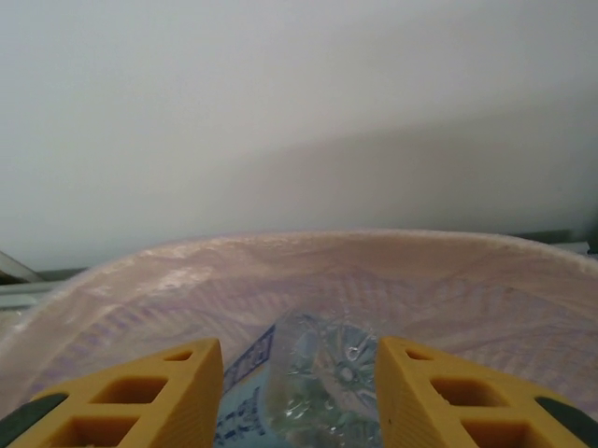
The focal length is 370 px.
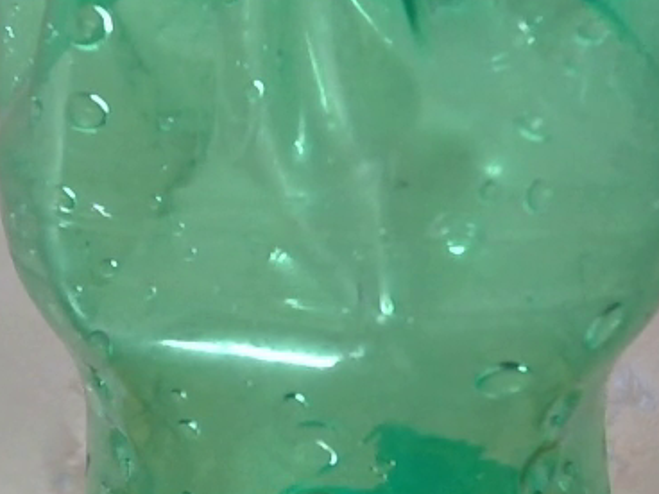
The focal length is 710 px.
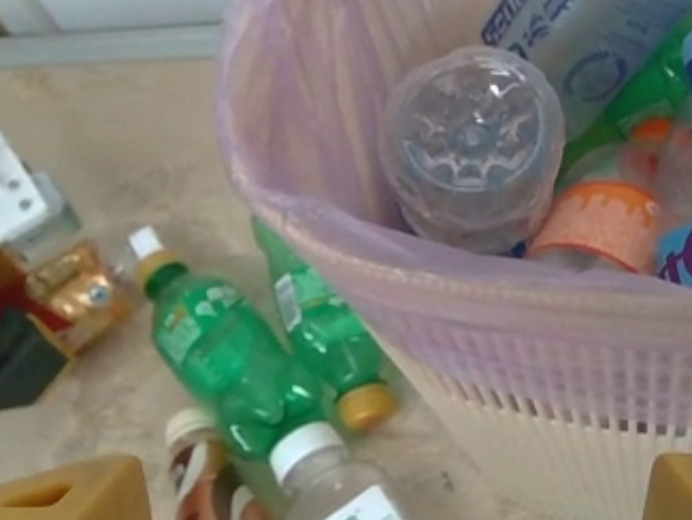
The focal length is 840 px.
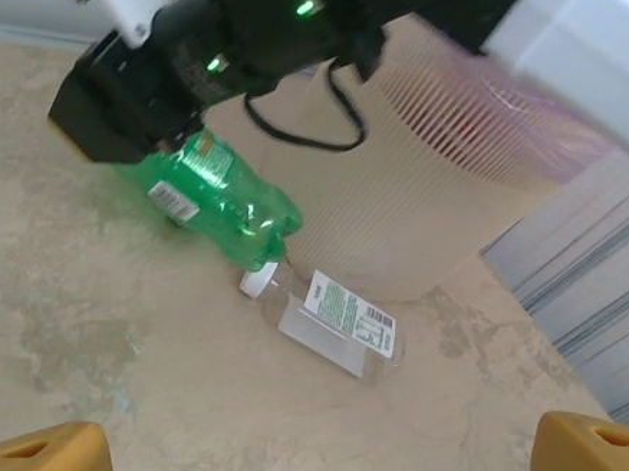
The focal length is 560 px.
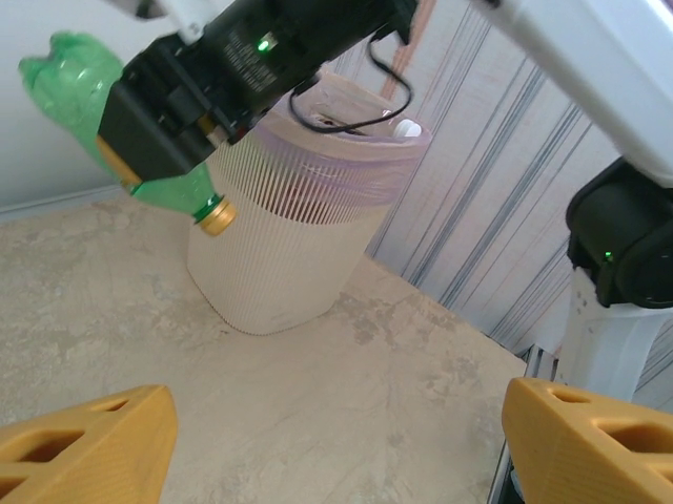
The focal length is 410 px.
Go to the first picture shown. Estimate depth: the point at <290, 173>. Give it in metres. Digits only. 0.429
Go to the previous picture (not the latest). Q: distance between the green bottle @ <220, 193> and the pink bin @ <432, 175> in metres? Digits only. 0.185
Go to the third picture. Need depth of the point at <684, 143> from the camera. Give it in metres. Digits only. 0.306
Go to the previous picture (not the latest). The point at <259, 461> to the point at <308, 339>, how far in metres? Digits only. 0.131
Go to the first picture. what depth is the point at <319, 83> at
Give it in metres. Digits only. 0.331
